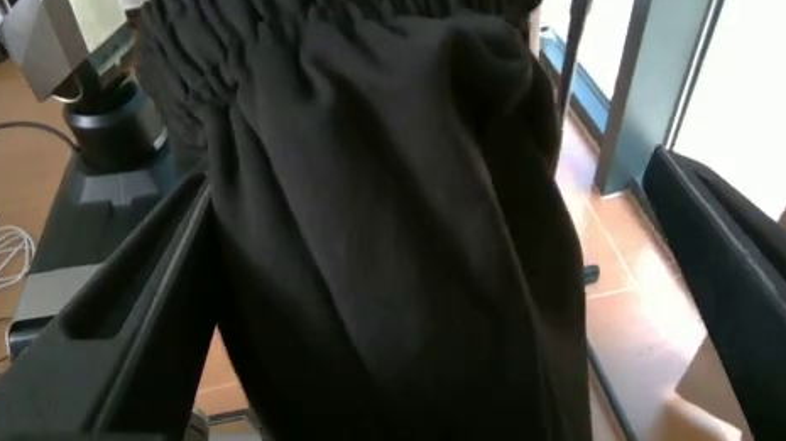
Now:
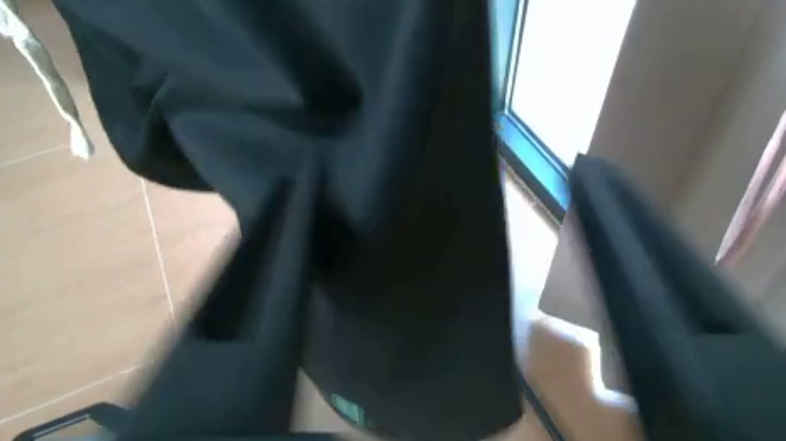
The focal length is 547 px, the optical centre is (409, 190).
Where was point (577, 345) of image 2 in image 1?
[715, 439]
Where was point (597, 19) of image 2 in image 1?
[784, 98]
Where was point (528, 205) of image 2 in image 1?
[676, 274]
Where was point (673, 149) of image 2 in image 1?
out of view
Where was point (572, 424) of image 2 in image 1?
out of view
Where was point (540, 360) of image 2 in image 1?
out of view
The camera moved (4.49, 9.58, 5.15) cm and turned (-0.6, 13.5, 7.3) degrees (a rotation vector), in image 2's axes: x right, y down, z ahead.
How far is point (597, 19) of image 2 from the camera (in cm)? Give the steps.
Same point in image 1: (784, 98)
Lens distortion: small
Corrected for the turn = (784, 98) rotated by (0.6, -13.5, -7.3) degrees = (606, 69)
Parallax in y = 69 - 19 = 50 px
Pixels from centre = 69 - 190 = -121 px
Depth = (focal length × move down - pixels from centre × move ahead) / parallax = (547 × 9.58 - (-121) × 5.15) / 50 = (5240.26 - (-623.15)) / 50 = 5863.41 / 50 = 117.3 cm
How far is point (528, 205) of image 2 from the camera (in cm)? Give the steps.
Same point in image 1: (676, 274)
Lens distortion: small
Corrected for the turn = (676, 274) rotated by (0.6, -13.5, -7.3) degrees = (538, 238)
Parallax in y = 238 - 205 = 33 px
Pixels from centre = 238 - 190 = 48 px
Depth = (focal length × move down - pixels from centre × move ahead) / parallax = (547 × 9.58 - 48 × 5.15) / 33 = (5240.26 - 247.2) / 33 = 4993.06 / 33 = 151.3 cm
